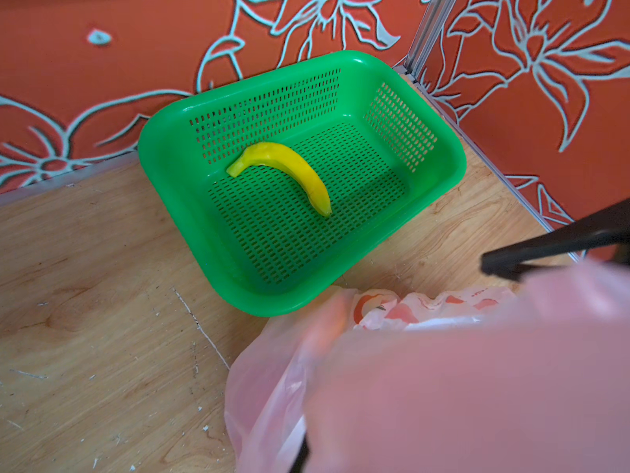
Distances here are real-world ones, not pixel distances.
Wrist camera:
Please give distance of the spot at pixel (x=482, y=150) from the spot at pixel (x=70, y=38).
About 69.6 cm, straight-line.
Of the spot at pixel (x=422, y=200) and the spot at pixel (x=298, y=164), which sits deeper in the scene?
I'd go with the spot at pixel (x=298, y=164).
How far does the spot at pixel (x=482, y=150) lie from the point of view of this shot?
The camera is 57.6 cm from the spot at pixel (x=482, y=150).
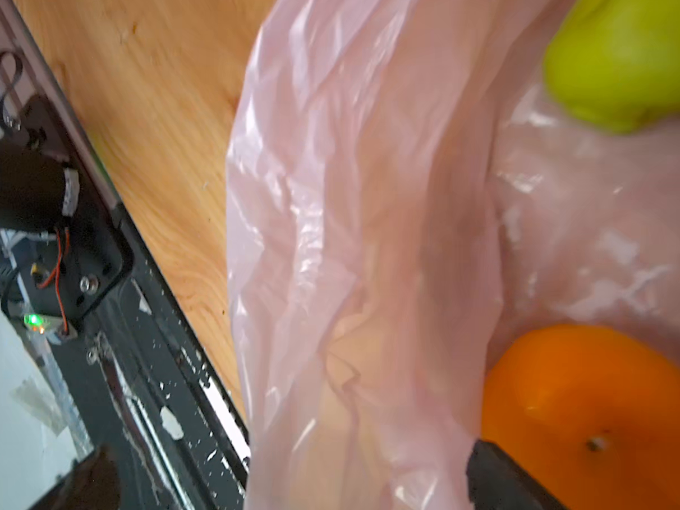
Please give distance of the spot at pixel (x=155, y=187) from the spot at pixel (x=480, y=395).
About 25.4 cm, straight-line.
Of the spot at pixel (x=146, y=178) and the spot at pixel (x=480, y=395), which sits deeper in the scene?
I'd go with the spot at pixel (x=146, y=178).
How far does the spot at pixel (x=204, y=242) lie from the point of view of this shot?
The camera is 25.8 cm from the spot at pixel (x=204, y=242).
